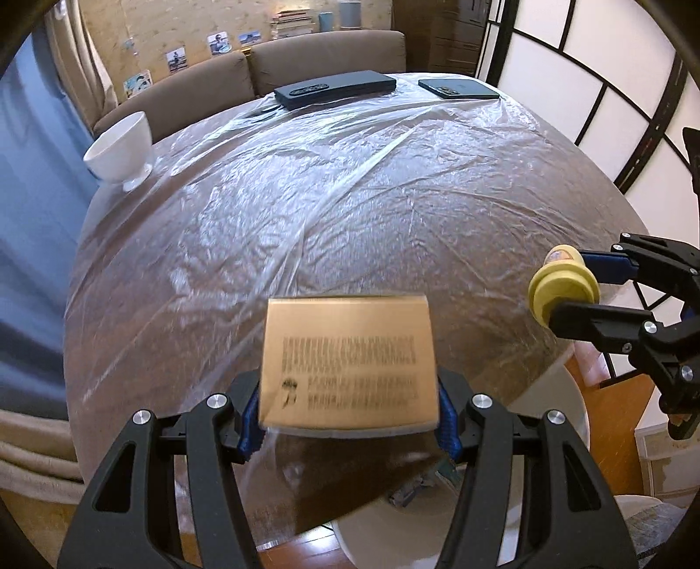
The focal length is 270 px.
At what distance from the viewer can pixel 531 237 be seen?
0.576 feet

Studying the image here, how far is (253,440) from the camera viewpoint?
7.0cm

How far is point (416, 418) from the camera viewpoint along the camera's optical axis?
0.235 feet

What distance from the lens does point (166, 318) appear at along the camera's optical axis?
0.484ft

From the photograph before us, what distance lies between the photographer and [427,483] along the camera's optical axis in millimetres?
311

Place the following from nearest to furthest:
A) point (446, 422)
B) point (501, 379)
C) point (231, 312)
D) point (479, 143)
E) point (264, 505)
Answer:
point (446, 422)
point (264, 505)
point (501, 379)
point (231, 312)
point (479, 143)

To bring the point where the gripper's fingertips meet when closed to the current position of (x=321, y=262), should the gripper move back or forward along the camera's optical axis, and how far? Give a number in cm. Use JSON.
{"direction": "forward", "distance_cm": 3.5}

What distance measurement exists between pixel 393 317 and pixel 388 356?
0.044ft

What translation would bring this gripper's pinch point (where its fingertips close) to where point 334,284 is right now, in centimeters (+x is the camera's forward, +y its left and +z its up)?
(2.8, 0.7, 3.6)

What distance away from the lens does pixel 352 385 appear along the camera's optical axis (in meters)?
0.07

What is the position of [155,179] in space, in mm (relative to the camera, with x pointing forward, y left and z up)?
(221, 208, 115)

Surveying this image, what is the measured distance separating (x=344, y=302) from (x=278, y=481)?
0.10m

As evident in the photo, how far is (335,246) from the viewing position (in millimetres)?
171

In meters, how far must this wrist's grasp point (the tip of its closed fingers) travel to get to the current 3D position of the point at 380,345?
0.06

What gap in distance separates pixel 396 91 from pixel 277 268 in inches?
12.29

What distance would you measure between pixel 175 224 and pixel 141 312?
0.258 feet

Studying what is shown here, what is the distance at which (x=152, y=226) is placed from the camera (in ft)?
0.62

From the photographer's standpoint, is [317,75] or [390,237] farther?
[317,75]

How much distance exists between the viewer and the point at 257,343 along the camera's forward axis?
14.1 centimetres

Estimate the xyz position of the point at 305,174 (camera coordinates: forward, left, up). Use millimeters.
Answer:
(206, 34, 91)

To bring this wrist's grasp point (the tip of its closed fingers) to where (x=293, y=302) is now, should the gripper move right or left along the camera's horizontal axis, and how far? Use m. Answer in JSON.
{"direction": "left", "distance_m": 0.019}

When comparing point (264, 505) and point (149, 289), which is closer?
point (264, 505)

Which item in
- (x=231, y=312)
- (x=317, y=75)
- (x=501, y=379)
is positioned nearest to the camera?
(x=501, y=379)

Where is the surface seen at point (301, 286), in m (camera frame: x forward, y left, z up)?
(0.158, 0.027, 0.000)

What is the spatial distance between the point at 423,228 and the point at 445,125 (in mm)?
169

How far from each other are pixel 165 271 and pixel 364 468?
18.2 cm

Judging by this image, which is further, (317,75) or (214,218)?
(317,75)
